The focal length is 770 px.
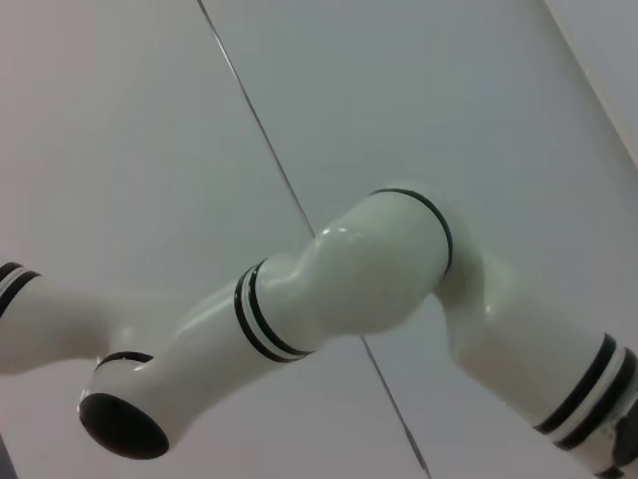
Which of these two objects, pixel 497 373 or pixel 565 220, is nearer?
pixel 497 373

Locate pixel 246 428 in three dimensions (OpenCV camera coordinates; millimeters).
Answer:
(-82, 215, 898)

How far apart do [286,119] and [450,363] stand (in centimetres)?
34.9

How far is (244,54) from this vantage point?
3.099 feet

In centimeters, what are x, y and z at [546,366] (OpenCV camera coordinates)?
(13.2, 7.4, 44.9)

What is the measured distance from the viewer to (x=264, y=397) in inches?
35.49

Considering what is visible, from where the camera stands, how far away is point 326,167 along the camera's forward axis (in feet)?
3.050

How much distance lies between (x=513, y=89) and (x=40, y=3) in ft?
1.914

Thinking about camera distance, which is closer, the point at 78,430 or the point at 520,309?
the point at 520,309

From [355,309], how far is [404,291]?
0.029 meters

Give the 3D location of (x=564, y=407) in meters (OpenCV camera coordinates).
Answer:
(0.142, 0.097, 0.449)

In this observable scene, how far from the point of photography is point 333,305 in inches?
17.16

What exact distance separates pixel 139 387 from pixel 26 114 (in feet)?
1.865

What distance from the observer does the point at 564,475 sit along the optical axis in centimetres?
89.1

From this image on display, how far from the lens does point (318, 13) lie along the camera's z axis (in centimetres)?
95.0

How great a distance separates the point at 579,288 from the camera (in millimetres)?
914

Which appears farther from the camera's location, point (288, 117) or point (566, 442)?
point (288, 117)

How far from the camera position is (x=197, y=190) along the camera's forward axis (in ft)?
3.038

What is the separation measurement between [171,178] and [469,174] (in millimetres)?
357

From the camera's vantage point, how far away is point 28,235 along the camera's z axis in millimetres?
922

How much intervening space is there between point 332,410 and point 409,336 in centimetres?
12.3
